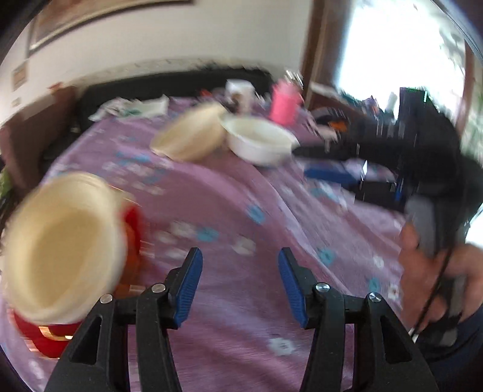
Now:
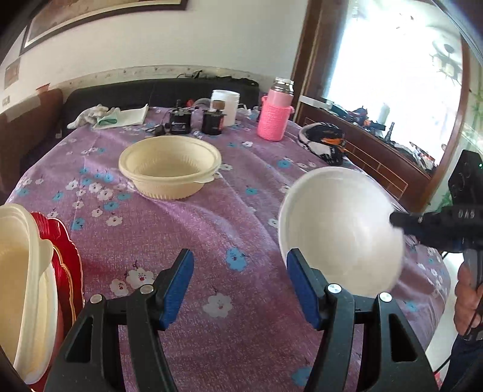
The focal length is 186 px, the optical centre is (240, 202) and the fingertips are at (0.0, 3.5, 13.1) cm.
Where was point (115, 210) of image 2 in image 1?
[156, 183]
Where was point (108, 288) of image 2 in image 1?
[154, 238]
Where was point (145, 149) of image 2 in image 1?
[177, 134]
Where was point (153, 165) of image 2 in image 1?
[188, 142]
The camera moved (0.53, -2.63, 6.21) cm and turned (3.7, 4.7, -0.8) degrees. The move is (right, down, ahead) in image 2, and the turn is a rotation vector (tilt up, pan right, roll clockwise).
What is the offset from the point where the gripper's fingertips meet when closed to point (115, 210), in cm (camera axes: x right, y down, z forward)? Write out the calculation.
In image 1: (156, 183)
Lens distortion: too large to triangulate
Depth ≈ 19.9 cm
Right of the camera ≈ -16.0 cm
Down from the camera ≈ 1.0 cm
From the fingertips = (right, down, depth) - fingertips = (-16.0, 1.0, 19.9) - (0.0, 3.5, 13.1) = (-16.0, -2.5, 6.8) cm
Would closing now pinch that exact spot? no
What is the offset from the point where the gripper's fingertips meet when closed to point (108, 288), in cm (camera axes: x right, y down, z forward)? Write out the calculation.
In image 1: (154, 238)
Lens distortion: too large to triangulate
Depth ≈ 12.4 cm
Right of the camera ≈ -12.1 cm
Down from the camera ≈ 7.8 cm
From the fingertips = (right, down, depth) - fingertips = (-12.1, 7.8, 12.4) - (0.0, 3.5, 13.1) = (-12.1, 4.3, -0.7) cm
Would closing now pinch that exact spot? no
